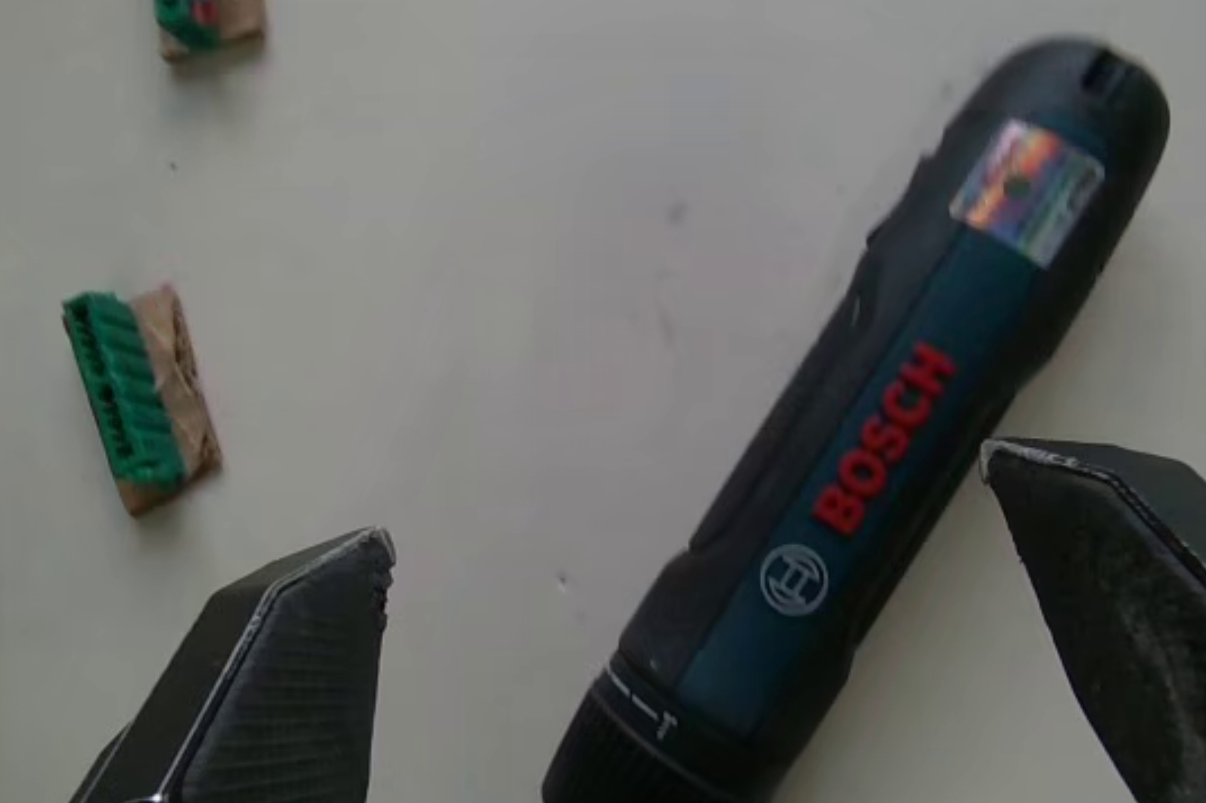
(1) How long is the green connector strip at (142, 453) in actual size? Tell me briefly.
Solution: Roughly 45 mm at its longest.
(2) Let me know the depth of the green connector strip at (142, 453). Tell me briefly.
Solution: Depth: 187 mm.
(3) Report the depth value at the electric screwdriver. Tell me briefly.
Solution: Estimated at 145 mm.
